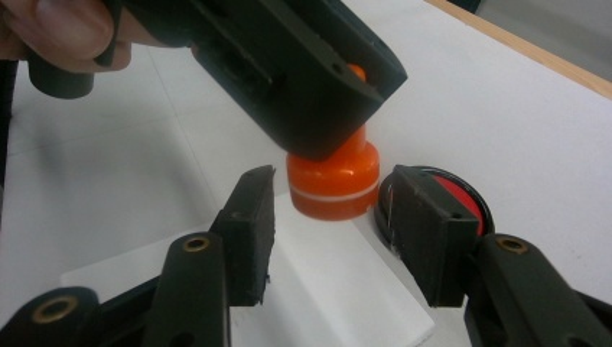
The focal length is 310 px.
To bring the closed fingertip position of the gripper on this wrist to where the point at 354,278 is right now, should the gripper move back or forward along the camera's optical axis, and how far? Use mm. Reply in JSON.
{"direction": "forward", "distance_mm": 54}

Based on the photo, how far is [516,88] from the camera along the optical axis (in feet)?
1.028

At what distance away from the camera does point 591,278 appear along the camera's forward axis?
0.178m

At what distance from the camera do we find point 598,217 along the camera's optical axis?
0.209 meters

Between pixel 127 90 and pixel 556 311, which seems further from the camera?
pixel 127 90

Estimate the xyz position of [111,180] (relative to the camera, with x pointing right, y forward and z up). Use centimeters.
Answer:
(-12.0, 19.4, -0.4)

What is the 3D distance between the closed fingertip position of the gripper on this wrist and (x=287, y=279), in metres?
0.072

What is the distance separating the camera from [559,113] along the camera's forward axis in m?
0.289

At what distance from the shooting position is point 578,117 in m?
0.287

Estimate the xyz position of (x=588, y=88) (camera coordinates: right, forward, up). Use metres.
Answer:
(0.326, 0.359, 0.097)

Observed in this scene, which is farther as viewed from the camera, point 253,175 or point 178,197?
point 178,197

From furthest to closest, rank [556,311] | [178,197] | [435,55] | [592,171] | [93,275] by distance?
1. [435,55]
2. [592,171]
3. [178,197]
4. [93,275]
5. [556,311]

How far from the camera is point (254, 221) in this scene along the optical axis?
7.2cm

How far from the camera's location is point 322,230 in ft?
0.602

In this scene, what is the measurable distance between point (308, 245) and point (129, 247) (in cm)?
9.6

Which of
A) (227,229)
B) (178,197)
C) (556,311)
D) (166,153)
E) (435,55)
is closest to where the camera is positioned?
(556,311)

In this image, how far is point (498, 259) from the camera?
2.48 inches

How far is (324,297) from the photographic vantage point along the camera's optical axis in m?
0.157

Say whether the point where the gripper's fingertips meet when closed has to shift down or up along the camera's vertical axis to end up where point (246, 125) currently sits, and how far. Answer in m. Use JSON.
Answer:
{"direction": "up", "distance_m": 0.043}

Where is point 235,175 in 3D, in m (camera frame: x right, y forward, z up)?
(-0.045, 0.206, -0.002)

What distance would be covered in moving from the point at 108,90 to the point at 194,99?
0.068 m

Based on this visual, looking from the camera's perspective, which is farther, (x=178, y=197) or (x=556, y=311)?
(x=178, y=197)

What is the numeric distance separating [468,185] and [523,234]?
45mm

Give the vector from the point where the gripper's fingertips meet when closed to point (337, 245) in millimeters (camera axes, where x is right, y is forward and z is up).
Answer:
(9, 66, -34)

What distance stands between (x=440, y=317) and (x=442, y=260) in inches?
4.01

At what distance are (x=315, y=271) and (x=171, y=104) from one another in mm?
174

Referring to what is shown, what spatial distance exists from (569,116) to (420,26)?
19.5 cm
